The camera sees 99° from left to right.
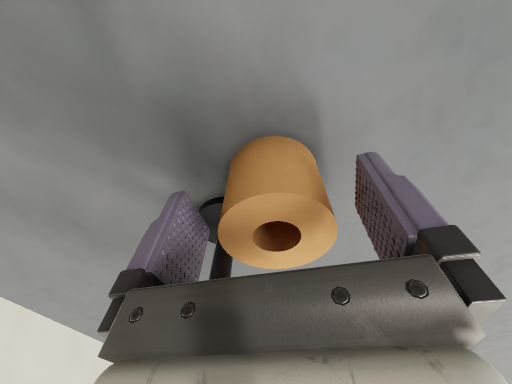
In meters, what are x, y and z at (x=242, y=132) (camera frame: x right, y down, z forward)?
(-0.009, -0.040, 0.149)

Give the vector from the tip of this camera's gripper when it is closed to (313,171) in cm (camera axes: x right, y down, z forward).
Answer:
(2.5, -1.6, 0.0)

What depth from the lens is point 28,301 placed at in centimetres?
33.4

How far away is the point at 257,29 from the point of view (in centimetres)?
11.2

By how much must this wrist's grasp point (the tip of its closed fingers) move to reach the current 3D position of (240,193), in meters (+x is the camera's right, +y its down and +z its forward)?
(-0.018, -0.003, -0.017)

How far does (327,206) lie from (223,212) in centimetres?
5.5

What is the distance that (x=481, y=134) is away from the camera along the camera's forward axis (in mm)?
146

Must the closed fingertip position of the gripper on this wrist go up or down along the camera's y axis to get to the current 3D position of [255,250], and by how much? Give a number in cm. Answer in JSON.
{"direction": "down", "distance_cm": 3.2}

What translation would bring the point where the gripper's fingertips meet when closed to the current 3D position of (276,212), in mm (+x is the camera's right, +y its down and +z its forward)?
(1, 7, -18)

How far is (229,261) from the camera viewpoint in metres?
0.167

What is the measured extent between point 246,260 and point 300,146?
3.30 inches

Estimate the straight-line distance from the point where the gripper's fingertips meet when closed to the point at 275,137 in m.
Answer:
0.044

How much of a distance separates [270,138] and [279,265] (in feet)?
0.279

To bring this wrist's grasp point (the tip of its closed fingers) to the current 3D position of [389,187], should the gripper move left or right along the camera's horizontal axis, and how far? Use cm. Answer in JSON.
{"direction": "right", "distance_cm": 4.4}

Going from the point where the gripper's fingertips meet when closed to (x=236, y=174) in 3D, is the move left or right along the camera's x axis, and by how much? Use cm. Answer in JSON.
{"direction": "left", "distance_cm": 2.1}

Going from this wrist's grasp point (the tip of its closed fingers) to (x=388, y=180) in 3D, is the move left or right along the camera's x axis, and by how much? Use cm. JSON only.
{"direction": "right", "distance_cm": 4.5}

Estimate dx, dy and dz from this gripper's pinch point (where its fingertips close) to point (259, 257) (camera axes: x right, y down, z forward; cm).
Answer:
(-0.7, 3.8, 0.8)

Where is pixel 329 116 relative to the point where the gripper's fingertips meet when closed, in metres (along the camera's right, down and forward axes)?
(0.038, -0.052, 0.009)

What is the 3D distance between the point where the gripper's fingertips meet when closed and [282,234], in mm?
29

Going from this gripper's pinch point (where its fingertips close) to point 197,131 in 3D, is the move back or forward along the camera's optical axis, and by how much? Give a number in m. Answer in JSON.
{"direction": "forward", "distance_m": 0.018}
